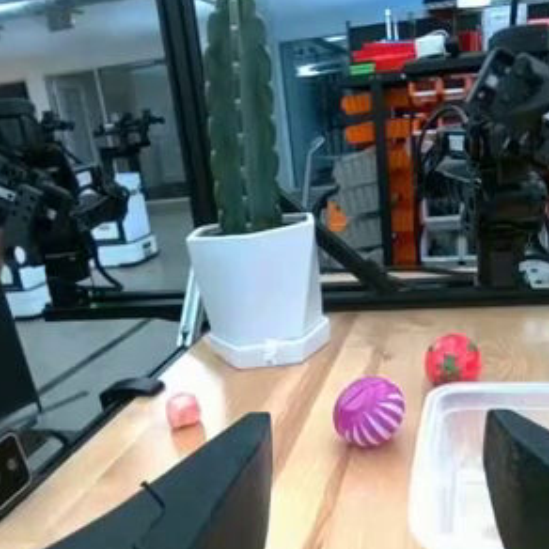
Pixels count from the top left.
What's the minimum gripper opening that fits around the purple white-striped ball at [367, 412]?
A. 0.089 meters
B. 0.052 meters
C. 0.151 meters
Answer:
B
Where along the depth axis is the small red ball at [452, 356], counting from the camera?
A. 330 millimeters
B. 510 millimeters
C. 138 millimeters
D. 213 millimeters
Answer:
B
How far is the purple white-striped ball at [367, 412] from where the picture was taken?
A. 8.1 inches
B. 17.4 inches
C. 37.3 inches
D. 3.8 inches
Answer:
B
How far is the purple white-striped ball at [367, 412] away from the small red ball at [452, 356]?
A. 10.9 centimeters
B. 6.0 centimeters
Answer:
A
